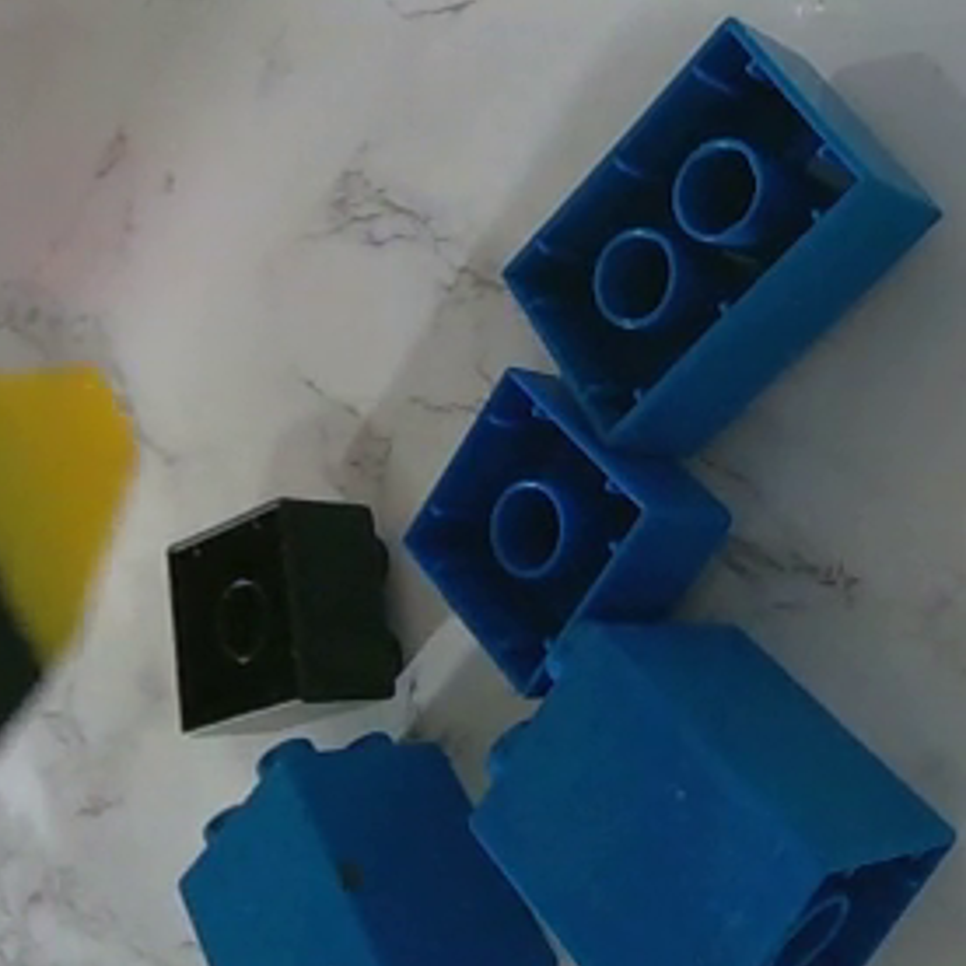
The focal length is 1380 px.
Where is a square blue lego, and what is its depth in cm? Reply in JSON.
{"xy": [705, 838], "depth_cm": 14.6}
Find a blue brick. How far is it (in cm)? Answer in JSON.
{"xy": [362, 932], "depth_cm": 17.7}
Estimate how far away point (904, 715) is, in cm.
16.6
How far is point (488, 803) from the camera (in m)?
0.167
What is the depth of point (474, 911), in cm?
19.1
